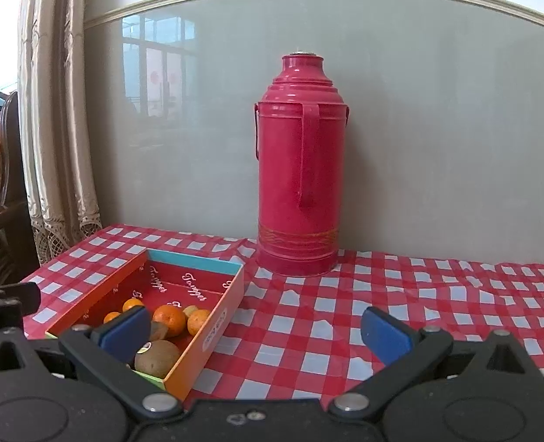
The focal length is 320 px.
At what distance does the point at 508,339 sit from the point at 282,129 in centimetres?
44.3

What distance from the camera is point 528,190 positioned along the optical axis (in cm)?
52.9

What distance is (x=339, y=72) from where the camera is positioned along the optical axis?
1.865 feet

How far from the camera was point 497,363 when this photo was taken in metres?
0.071

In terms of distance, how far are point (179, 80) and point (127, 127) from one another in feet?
0.597

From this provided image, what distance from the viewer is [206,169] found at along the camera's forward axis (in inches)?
27.44

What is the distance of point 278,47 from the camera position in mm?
579

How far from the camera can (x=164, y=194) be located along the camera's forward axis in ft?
2.442

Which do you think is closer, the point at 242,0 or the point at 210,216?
the point at 242,0

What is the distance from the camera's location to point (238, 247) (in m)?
0.632

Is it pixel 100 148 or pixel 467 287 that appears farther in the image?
pixel 100 148

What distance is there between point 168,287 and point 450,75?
64.0 centimetres

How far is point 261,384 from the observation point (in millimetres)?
326

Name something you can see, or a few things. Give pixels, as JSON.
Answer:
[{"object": "table", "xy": [417, 320]}]

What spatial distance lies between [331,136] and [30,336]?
537mm

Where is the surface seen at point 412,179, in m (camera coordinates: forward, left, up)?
(0.597, -0.277, 0.083)

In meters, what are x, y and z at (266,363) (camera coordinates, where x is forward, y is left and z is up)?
(0.359, 0.006, -0.167)

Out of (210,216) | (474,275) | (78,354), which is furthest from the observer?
(210,216)
